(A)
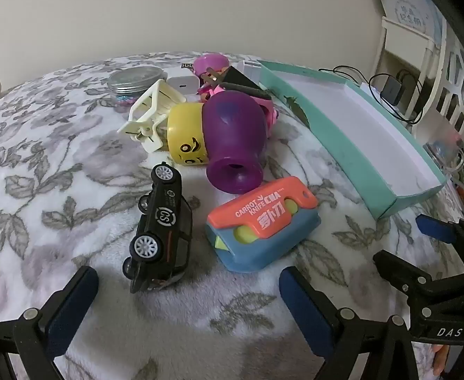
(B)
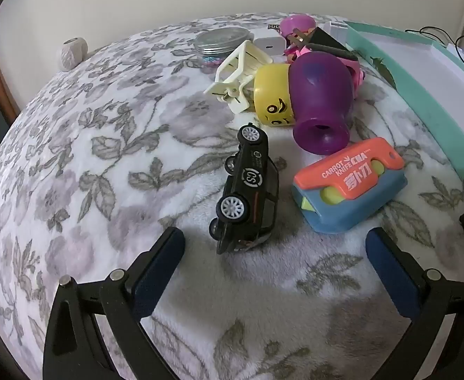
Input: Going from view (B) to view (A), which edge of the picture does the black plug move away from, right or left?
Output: Right
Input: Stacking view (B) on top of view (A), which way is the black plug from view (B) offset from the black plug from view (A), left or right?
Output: Right
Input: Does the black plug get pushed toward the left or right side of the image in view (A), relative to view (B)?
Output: Left
